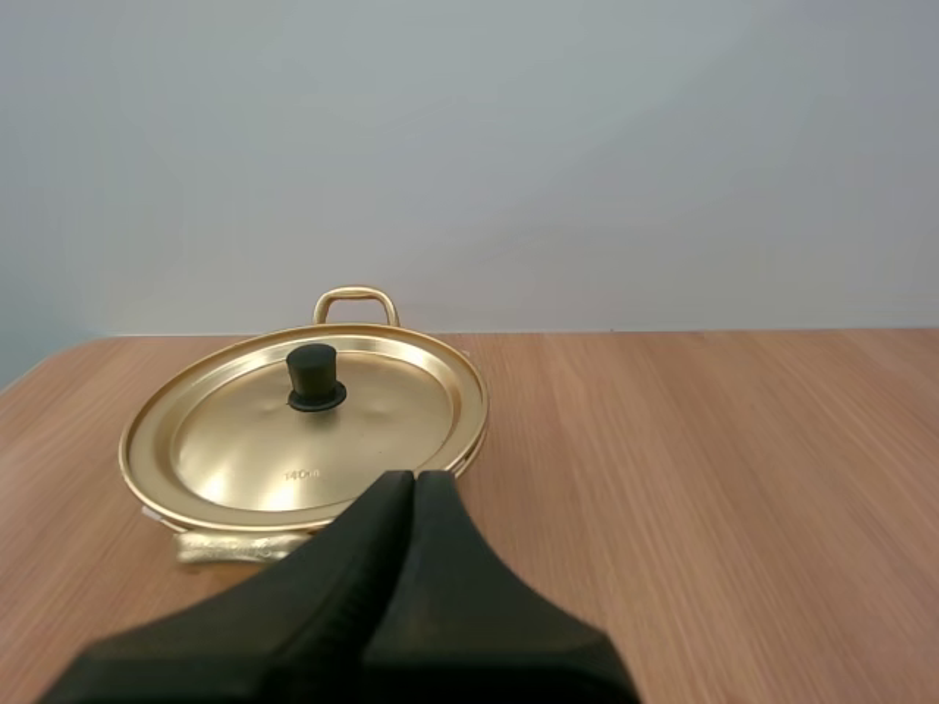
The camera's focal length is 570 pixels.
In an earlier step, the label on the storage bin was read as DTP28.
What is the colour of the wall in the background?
Pale grey
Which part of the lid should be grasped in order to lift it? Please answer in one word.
Knob
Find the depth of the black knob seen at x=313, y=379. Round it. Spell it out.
Twenty-six centimetres
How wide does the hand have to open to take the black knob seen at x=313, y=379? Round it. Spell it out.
Two centimetres
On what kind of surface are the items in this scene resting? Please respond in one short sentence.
The items are resting on a table with a wood-grain surface.
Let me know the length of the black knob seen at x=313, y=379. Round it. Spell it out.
Three centimetres
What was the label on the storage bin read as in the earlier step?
DTP28
